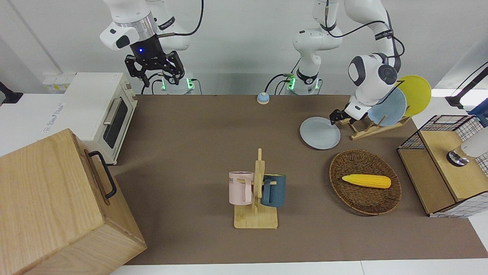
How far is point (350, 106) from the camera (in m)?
0.880
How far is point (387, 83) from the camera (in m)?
0.761
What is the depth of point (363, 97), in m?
0.850
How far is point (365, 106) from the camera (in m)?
0.869
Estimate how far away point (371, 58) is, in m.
0.823
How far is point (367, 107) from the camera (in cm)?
87.2
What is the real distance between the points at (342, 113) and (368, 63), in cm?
23.5
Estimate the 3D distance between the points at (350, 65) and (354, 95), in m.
0.111
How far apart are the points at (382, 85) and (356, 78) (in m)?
0.099
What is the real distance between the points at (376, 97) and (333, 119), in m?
0.215
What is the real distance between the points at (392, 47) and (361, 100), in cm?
21.6
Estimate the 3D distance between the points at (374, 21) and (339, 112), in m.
0.348
